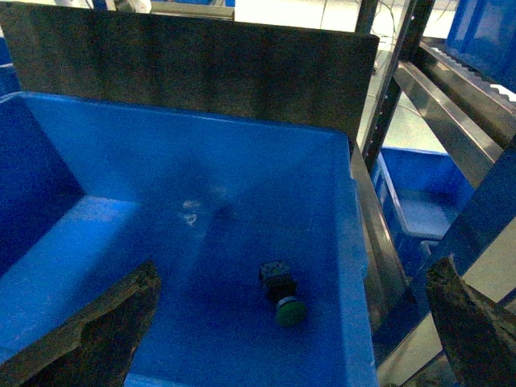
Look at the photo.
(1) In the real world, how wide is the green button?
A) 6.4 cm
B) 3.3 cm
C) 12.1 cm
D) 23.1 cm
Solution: B)
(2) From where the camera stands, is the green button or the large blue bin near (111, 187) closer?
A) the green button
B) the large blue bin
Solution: A)
